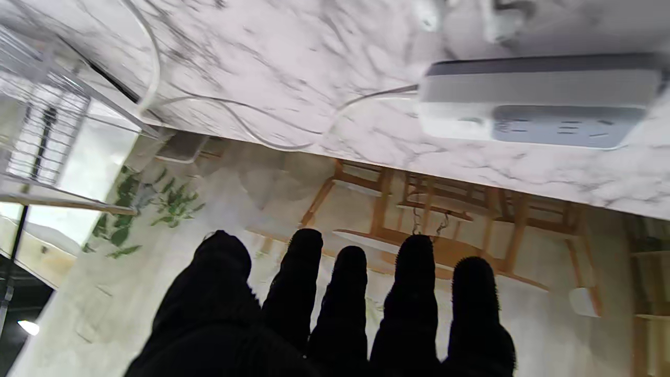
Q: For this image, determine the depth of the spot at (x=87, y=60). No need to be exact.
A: Somewhere near 344mm.
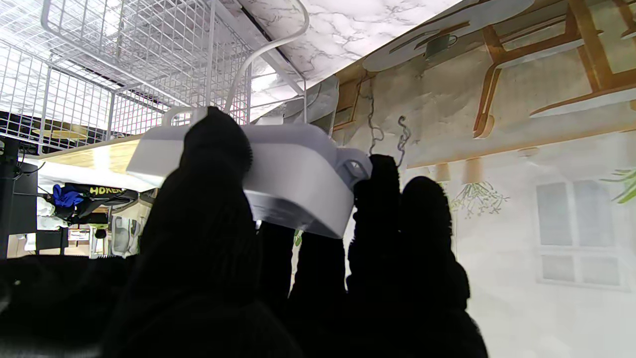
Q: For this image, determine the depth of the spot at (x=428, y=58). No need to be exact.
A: Somewhere near 663mm.
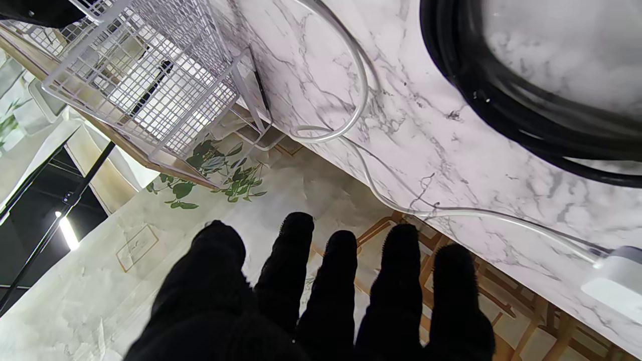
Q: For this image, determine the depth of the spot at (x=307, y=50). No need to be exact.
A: Somewhere near 246mm.
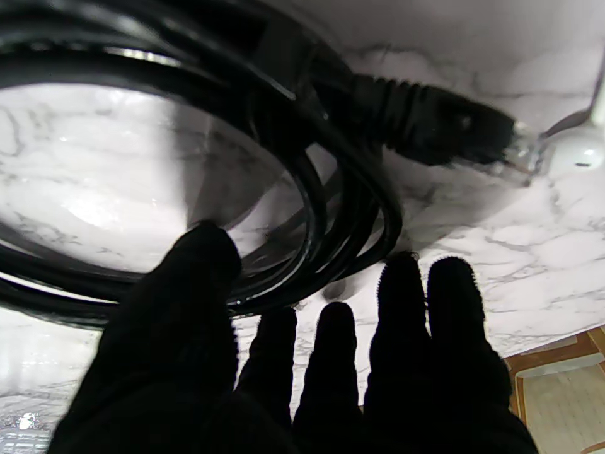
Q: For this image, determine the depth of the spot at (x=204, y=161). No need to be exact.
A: Somewhere near 97mm.
